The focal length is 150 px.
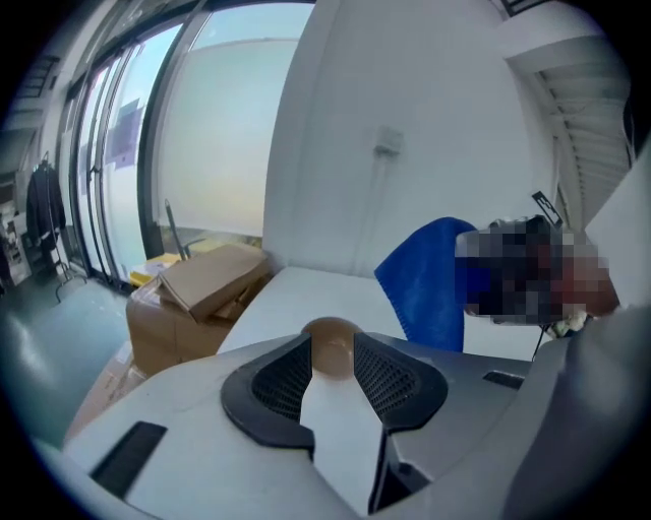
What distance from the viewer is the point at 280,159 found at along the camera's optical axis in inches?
15.99

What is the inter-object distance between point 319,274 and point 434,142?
67.0cm

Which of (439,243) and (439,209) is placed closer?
(439,243)

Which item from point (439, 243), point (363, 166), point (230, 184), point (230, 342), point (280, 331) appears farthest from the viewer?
point (230, 184)

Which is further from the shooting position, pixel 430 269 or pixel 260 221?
pixel 260 221

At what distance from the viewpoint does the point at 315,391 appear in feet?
0.631

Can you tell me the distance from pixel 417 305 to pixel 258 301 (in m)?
0.347

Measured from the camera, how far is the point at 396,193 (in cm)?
50.3

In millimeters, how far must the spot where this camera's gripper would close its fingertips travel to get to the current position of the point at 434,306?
85

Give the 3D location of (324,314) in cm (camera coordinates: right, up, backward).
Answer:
(-1.1, -13.4, -36.0)

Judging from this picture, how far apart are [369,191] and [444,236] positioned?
42.5 centimetres

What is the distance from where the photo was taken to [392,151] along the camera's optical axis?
1.448 feet

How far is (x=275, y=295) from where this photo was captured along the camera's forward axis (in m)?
0.390

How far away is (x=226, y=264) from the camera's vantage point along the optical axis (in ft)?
1.272

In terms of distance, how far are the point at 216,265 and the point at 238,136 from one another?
0.714 metres

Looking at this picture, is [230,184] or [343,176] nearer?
[343,176]

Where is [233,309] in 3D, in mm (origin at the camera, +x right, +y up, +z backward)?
(-228, -120, -323)

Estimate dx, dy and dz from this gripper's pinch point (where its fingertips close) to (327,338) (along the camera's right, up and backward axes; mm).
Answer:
(-12, -95, -158)

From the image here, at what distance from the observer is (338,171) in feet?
1.498

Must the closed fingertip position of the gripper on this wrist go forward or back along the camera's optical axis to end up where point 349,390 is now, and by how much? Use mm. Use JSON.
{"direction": "forward", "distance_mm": 92}

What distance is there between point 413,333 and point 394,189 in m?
0.513

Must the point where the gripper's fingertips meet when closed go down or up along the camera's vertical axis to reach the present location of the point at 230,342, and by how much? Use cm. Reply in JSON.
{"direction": "down", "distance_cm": 10.0}

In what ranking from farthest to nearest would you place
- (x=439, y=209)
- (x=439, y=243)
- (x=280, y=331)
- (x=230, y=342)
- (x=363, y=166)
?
1. (x=439, y=209)
2. (x=363, y=166)
3. (x=280, y=331)
4. (x=230, y=342)
5. (x=439, y=243)

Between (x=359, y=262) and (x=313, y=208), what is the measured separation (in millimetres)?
267

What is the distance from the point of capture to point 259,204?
765mm

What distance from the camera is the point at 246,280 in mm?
378

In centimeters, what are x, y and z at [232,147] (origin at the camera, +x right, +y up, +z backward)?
(-50.9, 58.8, -62.4)
